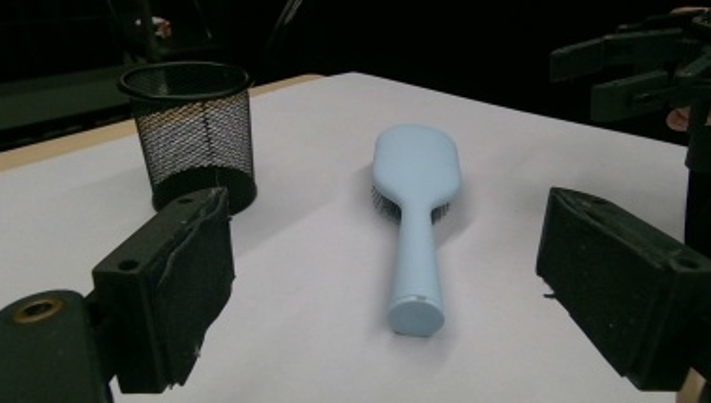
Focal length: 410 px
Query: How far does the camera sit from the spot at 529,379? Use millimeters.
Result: 208
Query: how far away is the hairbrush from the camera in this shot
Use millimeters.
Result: 304
